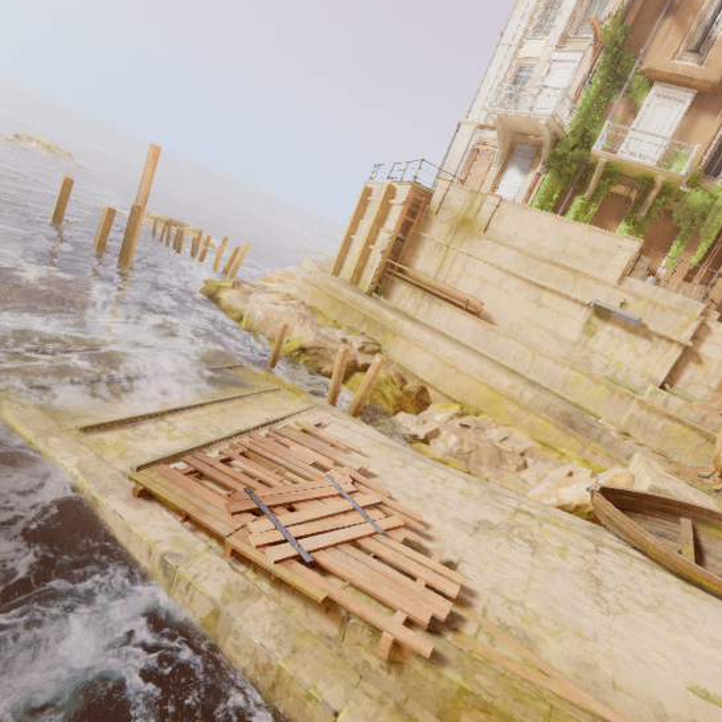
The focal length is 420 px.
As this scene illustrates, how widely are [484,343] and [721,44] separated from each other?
1483 cm

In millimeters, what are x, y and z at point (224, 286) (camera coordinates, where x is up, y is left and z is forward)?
(3403, 6181, 19620)

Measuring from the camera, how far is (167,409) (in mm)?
9569

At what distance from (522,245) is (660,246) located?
7100 millimetres

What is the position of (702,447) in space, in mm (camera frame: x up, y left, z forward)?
(-2526, -9989, 11858)

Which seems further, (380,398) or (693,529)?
(380,398)

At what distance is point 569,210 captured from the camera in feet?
61.8

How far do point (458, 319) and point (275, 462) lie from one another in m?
10.6

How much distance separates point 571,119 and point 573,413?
13.9 metres

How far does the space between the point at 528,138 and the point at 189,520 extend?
21637 mm

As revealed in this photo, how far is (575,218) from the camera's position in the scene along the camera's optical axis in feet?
61.3

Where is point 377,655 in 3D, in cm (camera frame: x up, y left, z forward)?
(-368, -22, 528)

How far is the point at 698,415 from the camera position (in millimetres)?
11972

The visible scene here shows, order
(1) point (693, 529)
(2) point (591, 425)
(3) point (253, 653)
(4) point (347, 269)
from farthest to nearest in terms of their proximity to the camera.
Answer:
1. (4) point (347, 269)
2. (2) point (591, 425)
3. (1) point (693, 529)
4. (3) point (253, 653)

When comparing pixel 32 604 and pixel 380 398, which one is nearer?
pixel 32 604

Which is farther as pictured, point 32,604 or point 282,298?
point 282,298

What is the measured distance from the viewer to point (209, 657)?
5599 mm

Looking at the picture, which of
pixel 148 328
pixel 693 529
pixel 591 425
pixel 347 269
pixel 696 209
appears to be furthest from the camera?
pixel 347 269

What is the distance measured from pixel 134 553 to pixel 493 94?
2226 centimetres

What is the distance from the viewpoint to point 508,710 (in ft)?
15.2

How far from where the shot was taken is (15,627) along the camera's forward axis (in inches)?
216

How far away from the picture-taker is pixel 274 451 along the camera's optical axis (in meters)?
9.02

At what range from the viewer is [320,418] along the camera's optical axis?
11.9 m
